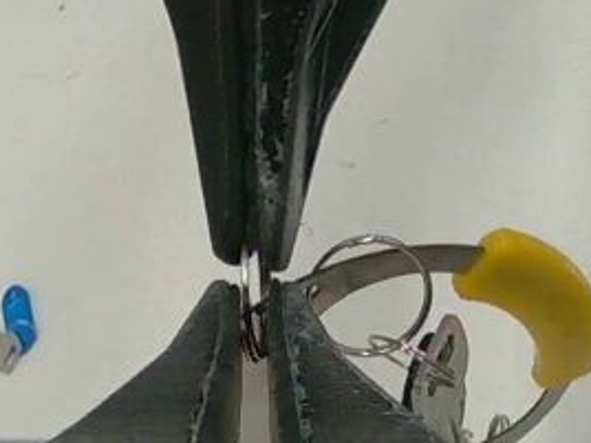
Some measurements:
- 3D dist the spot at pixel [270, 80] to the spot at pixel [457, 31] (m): 0.381
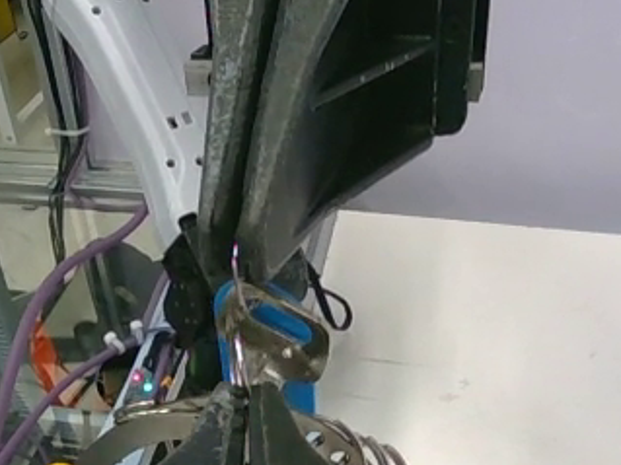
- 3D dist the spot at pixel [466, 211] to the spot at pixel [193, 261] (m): 0.421
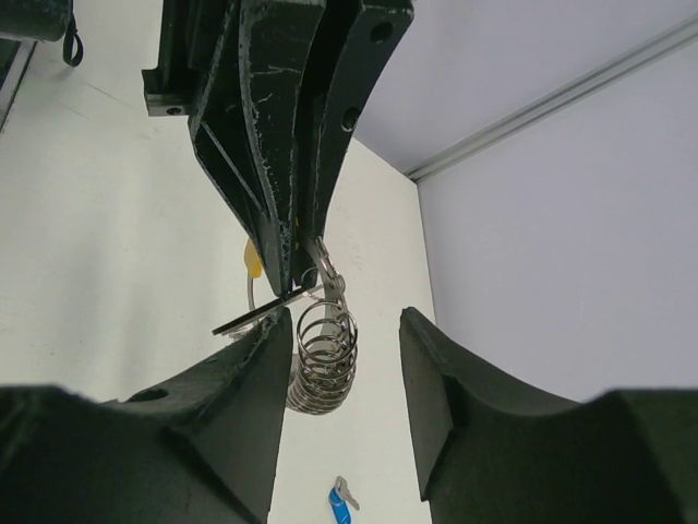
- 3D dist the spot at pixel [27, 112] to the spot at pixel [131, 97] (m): 0.112
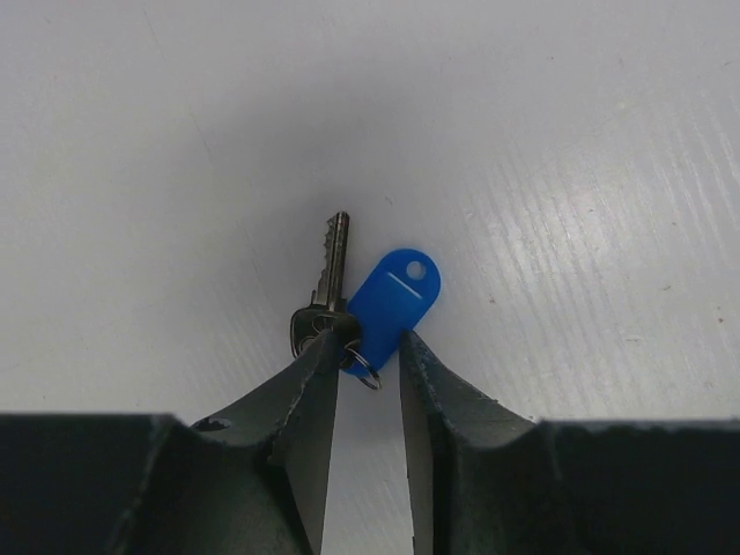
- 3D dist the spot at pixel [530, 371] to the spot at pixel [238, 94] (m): 0.129
